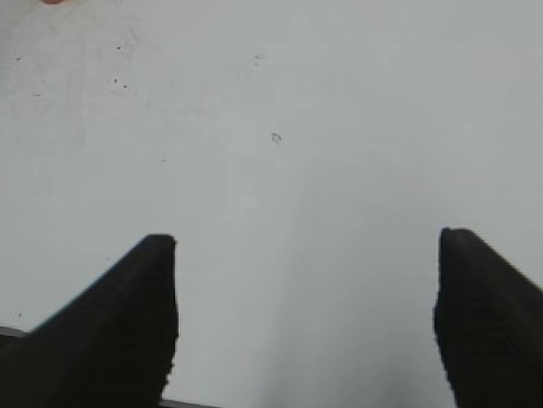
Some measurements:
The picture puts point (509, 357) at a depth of 8 cm.
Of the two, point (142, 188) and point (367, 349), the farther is point (142, 188).
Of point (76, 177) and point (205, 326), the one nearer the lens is point (205, 326).
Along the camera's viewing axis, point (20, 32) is 47 cm out.
